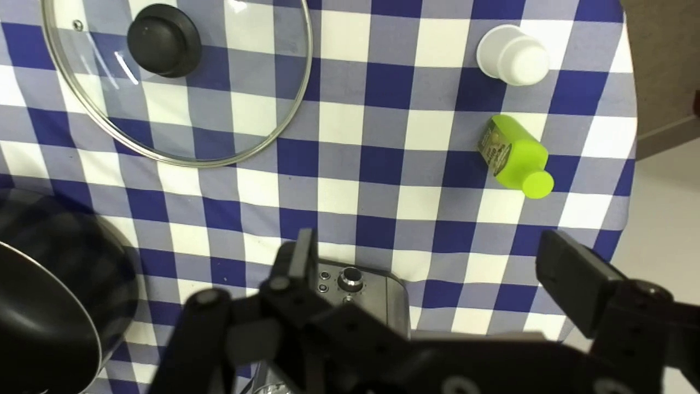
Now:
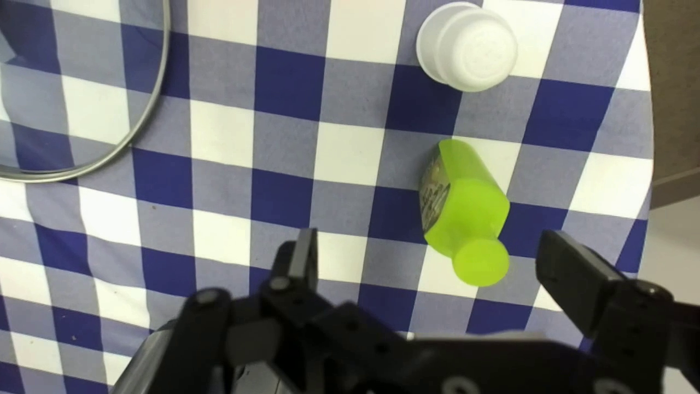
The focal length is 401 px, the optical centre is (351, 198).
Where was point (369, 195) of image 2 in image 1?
[443, 157]
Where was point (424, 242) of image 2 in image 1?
[484, 186]
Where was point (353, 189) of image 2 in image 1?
[431, 154]
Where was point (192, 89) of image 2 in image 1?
[321, 94]
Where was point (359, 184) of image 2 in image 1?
[436, 150]
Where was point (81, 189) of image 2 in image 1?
[238, 169]
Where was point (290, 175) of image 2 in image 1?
[388, 148]
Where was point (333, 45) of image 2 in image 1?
[419, 58]
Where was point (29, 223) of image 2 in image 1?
[199, 197]
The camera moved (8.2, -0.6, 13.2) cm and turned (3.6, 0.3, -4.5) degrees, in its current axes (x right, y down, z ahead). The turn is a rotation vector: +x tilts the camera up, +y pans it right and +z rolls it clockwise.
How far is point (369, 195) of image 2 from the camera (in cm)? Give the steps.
Same point in image 1: (443, 157)
Lens distortion: small
With the camera's turn undone = (443, 157) rotated by (-3.6, -0.3, 4.5) degrees = (442, 190)
Parallax in x = 442 - 369 = 73 px
Pixels from centre = 442 - 351 = 91 px
Depth = (focal length × move right - pixels from centre × move ahead) / parallax = (401 × 8.2 - 91 × 13.2) / 73 = (3288.2 - 1201.2) / 73 = 2087 / 73 = 28.6 cm
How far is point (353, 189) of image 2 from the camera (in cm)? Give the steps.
Same point in image 1: (431, 154)
Lens distortion: small
With the camera's turn undone = (431, 154) rotated by (-3.6, -0.3, 4.5) degrees = (431, 186)
Parallax in x = 431 - 353 = 78 px
Pixels from centre = 431 - 351 = 80 px
Depth = (focal length × move right - pixels from centre × move ahead) / parallax = (401 × 8.2 - 80 × 13.2) / 78 = (3288.2 - 1056) / 78 = 2232.2 / 78 = 28.6 cm
